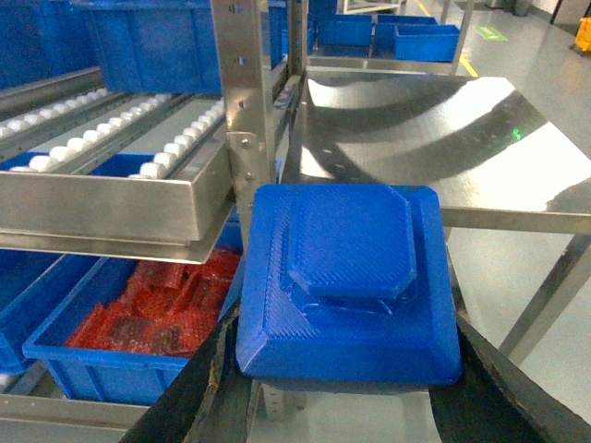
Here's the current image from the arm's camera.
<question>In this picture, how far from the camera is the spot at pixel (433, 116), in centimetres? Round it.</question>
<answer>82</answer>
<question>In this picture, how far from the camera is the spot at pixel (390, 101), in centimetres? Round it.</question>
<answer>89</answer>
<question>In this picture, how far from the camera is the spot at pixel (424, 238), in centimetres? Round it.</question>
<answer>8</answer>
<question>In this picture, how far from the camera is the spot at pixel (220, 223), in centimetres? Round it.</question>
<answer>47</answer>
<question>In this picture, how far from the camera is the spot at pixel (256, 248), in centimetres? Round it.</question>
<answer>8</answer>
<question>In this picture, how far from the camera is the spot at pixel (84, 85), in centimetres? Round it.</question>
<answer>85</answer>
